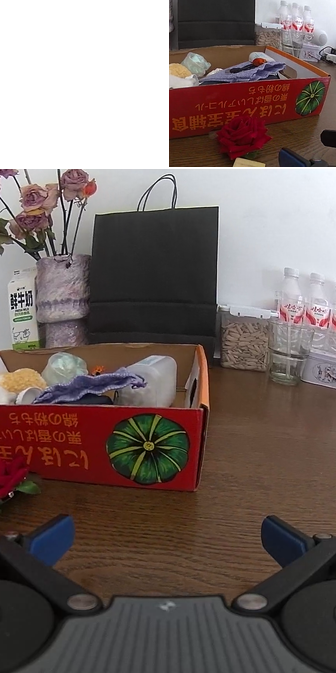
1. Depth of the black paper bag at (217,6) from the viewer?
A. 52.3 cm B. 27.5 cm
A. 52.3 cm
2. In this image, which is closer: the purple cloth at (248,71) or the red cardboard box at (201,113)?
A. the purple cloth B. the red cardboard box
B. the red cardboard box
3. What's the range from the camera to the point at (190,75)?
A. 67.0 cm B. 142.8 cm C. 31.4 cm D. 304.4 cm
C. 31.4 cm
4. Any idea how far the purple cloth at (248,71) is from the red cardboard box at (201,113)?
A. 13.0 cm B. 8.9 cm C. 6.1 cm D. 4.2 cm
B. 8.9 cm
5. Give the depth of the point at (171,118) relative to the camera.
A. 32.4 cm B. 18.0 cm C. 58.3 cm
B. 18.0 cm
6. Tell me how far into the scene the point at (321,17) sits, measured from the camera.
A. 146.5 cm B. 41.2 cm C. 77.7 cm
C. 77.7 cm
